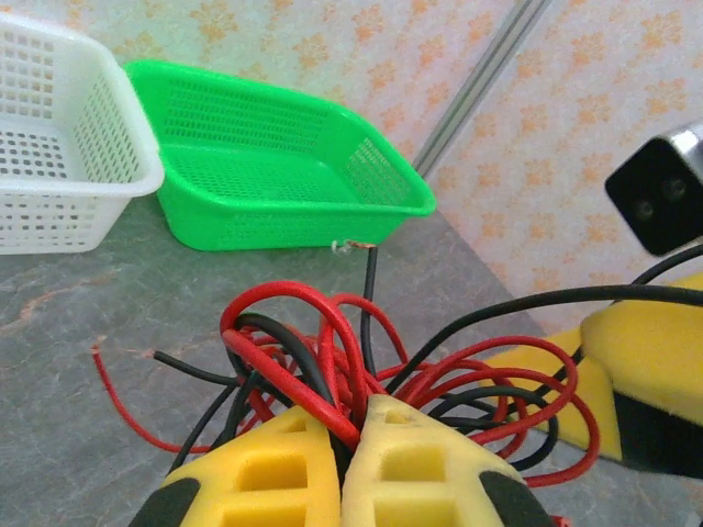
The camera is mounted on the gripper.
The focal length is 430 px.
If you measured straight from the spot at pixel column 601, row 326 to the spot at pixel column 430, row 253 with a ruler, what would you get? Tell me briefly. ~59.2 cm
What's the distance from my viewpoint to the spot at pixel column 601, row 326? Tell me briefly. Around 10.4 cm.
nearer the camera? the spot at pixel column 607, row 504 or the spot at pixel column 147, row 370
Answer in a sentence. It looks like the spot at pixel column 147, row 370 is nearer.
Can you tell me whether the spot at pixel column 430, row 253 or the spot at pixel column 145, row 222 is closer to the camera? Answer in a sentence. The spot at pixel column 145, row 222 is the nearer one.
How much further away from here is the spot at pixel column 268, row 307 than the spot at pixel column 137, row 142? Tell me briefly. Roughly 7.6 cm farther from the camera.
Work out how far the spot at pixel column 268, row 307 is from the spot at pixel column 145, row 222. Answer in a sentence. It comes to 15.8 cm.
